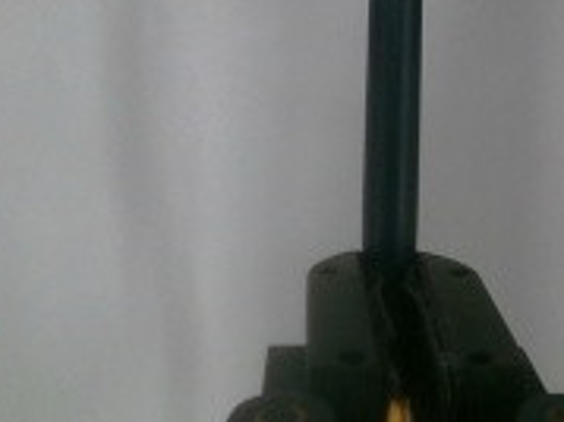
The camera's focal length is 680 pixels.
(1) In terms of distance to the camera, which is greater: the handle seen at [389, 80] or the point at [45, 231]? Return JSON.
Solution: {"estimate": "point at [45, 231]"}
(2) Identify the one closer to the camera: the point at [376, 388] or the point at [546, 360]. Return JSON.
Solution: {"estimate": "point at [376, 388]"}
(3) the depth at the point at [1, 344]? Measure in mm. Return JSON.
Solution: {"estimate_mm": 156}
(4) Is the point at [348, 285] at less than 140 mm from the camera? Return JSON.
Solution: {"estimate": true}
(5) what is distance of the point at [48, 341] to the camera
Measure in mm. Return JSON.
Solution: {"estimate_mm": 157}
